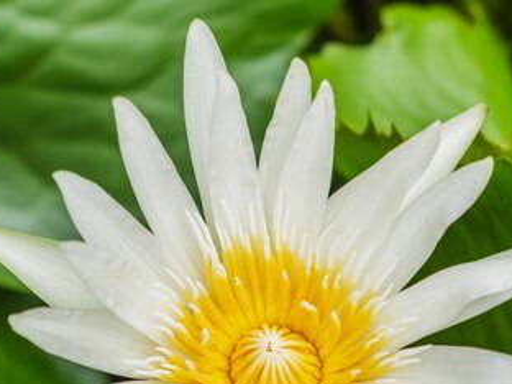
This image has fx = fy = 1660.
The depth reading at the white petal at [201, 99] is 31.1 centimetres.
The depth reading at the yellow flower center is 30.1 centimetres.
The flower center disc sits 30.2 centimetres from the camera.
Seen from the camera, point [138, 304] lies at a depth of 30.2 centimetres.
